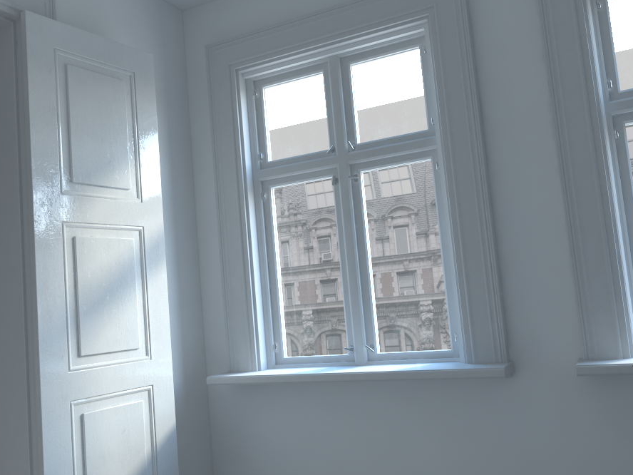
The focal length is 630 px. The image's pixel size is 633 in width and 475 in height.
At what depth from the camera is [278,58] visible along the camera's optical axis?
10.8 feet

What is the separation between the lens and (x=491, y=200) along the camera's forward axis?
2831mm

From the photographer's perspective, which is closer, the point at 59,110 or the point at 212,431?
the point at 59,110

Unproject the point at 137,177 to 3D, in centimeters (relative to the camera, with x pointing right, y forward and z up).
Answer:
(-83, 292, 28)

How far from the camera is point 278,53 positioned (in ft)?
10.8

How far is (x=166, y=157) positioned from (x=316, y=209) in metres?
0.85

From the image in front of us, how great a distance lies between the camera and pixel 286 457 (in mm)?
3199

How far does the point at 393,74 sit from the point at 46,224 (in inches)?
69.5

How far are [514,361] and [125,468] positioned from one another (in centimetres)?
172

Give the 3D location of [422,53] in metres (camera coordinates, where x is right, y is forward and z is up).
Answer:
(0.51, 3.07, 0.89)

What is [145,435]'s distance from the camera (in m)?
2.77

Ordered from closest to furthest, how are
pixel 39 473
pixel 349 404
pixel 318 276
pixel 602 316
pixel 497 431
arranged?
pixel 39 473 < pixel 602 316 < pixel 497 431 < pixel 349 404 < pixel 318 276

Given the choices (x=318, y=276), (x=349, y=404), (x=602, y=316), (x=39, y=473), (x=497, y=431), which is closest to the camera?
(x=39, y=473)

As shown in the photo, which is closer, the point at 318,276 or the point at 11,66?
the point at 11,66

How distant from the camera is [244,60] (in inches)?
133

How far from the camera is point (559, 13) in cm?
269

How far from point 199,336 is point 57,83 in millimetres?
1491

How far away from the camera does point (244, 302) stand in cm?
328

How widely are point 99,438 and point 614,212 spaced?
229cm

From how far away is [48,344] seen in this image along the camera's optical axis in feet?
8.01

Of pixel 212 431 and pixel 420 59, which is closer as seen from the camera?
pixel 420 59

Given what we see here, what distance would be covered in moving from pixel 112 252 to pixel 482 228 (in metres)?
1.62

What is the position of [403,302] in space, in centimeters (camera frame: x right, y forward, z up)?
(42, 306, -32)
